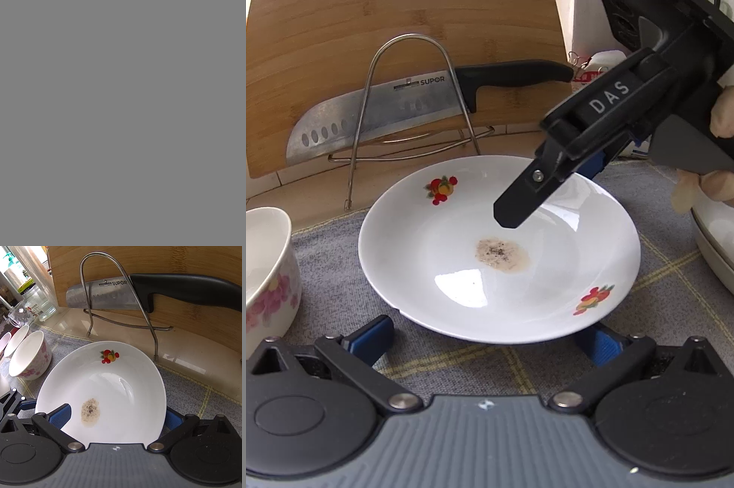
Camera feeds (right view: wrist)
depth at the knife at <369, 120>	21.5 cm
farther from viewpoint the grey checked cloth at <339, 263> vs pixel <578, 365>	the grey checked cloth at <339, 263>
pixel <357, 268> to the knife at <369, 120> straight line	13.2 cm
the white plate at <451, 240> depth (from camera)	19.6 cm
